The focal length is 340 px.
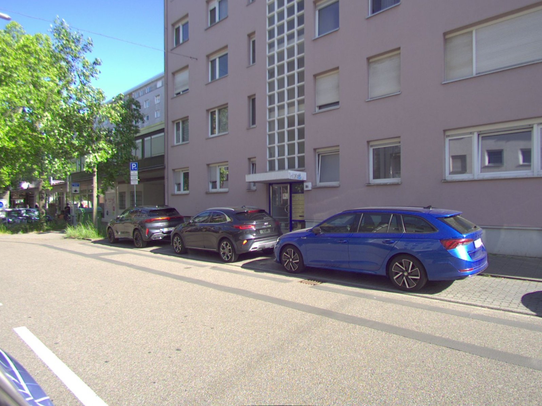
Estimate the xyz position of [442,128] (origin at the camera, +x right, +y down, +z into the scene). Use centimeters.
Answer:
(493, -208, 955)

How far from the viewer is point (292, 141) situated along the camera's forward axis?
1350 cm

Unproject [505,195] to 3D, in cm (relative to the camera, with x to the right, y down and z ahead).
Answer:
(604, -18, 848)

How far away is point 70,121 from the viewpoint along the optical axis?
58.1 feet

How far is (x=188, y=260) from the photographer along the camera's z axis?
10.4 meters

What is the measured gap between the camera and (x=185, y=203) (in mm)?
18789

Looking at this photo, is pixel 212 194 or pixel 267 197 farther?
pixel 212 194

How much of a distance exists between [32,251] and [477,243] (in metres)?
14.5

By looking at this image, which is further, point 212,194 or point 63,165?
point 63,165

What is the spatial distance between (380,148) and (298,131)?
3655 millimetres

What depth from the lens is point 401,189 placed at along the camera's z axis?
10.4 metres

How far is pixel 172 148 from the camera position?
64.7 feet

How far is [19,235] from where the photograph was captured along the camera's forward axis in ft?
70.1

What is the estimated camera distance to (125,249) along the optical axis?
1349 centimetres

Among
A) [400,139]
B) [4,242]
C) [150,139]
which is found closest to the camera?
[400,139]

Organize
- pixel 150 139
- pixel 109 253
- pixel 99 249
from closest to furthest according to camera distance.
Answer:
pixel 109 253
pixel 99 249
pixel 150 139

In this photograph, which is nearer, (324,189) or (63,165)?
(324,189)

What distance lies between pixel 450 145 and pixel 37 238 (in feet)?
67.5

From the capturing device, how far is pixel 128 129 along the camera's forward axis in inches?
791

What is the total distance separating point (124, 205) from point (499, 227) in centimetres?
2726

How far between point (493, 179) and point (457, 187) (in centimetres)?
89

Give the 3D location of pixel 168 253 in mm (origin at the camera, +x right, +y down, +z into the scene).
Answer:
(-3498, 1680, 11755)

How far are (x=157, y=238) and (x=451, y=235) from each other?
10.3 meters
